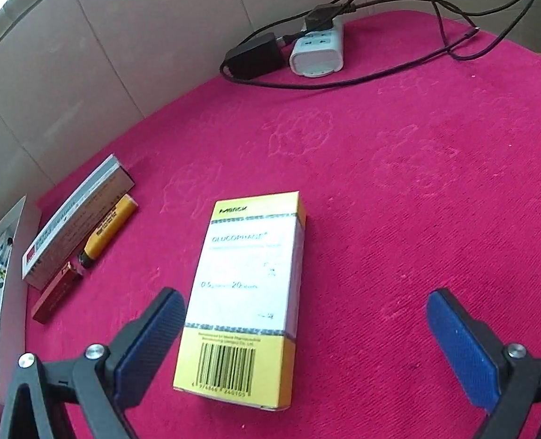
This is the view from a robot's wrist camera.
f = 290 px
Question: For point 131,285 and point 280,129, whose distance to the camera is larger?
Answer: point 280,129

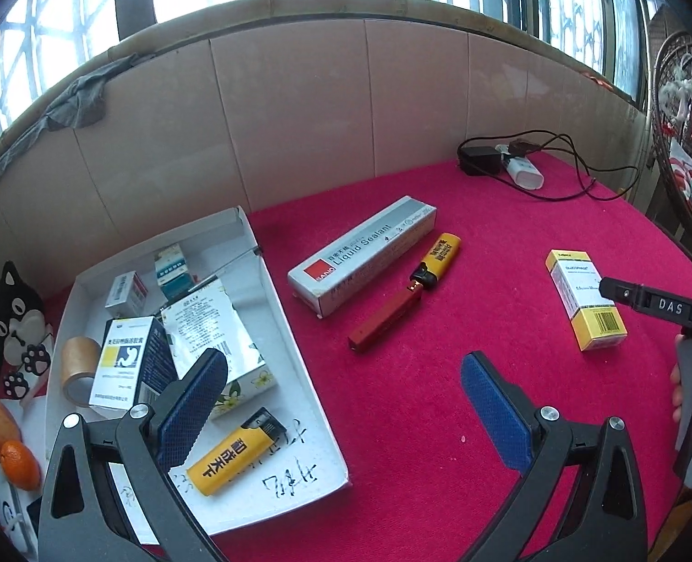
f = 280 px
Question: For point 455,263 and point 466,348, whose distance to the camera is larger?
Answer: point 455,263

